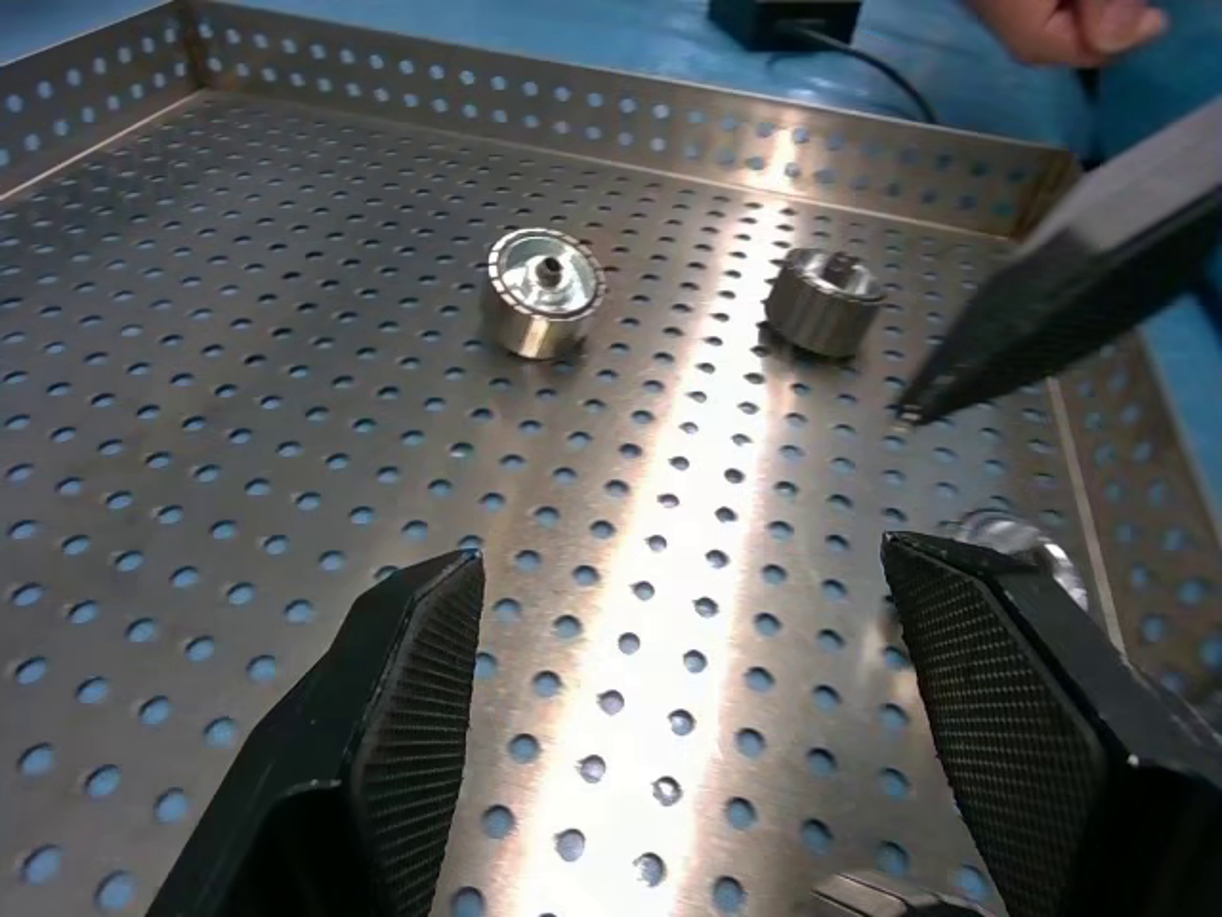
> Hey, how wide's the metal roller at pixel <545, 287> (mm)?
Approx. 41 mm.
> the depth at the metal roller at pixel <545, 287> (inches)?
Approx. 9.9 in.
